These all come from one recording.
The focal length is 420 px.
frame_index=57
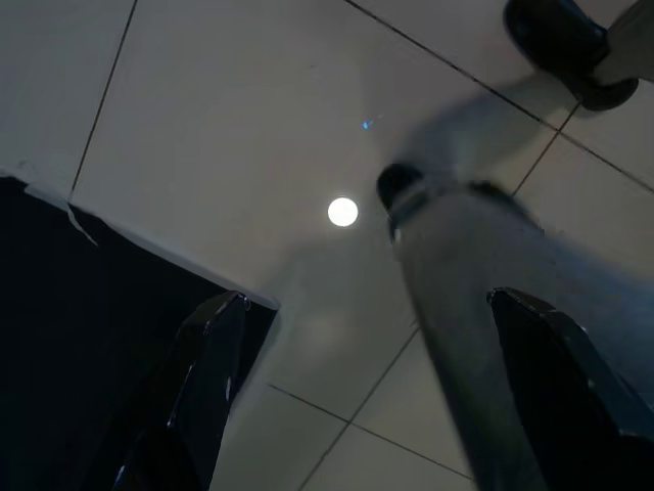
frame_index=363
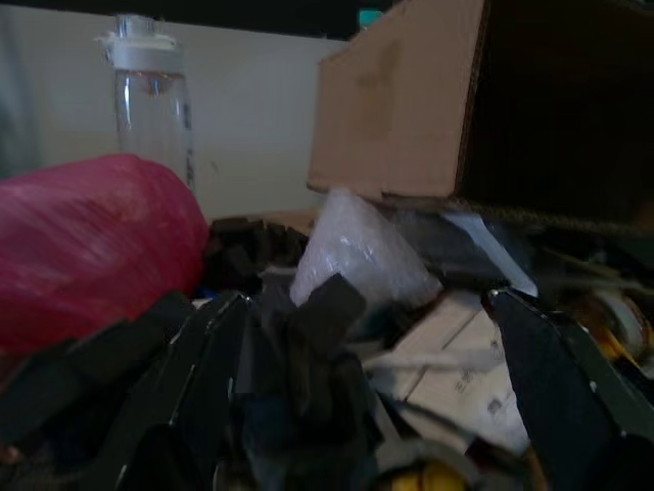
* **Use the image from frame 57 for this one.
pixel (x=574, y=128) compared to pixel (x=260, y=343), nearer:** pixel (x=574, y=128)
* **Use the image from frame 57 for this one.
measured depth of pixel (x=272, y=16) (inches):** 21.4
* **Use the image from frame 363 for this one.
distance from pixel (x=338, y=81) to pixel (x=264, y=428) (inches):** 11.0
